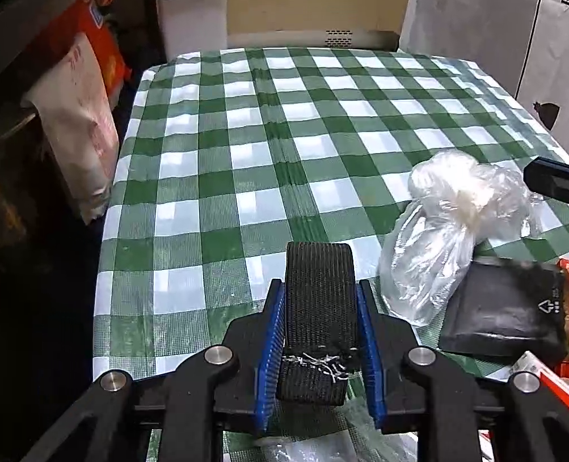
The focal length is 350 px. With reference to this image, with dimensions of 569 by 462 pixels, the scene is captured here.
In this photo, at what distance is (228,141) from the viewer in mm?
295

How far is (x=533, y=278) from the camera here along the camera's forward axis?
18.2 cm

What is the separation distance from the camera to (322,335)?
4.54 inches

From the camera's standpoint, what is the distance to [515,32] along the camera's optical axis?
0.53 m

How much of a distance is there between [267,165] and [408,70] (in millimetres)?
271

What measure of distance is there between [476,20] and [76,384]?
3.430 feet

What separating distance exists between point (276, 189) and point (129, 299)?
13.1cm

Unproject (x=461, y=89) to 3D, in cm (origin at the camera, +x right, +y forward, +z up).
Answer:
(22.6, 38.2, 18.1)

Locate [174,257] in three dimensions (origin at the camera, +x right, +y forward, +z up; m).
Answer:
(-0.072, 0.220, -0.018)

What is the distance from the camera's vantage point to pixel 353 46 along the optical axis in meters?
1.13

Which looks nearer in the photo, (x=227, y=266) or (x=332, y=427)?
(x=332, y=427)

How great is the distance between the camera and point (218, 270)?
21.5 centimetres

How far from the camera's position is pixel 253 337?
9.3 centimetres

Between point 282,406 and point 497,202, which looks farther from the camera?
point 497,202

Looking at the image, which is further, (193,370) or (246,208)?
(246,208)

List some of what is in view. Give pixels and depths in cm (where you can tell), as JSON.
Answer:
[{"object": "black-and-red packet", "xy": [519, 309], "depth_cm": 17.4}, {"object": "green-checked bench", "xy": [219, 149], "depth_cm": 28.7}, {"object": "crumpled clear plastic bag", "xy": [451, 219]}]

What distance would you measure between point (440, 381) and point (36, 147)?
49.7 cm

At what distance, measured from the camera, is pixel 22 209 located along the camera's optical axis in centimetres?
37.9
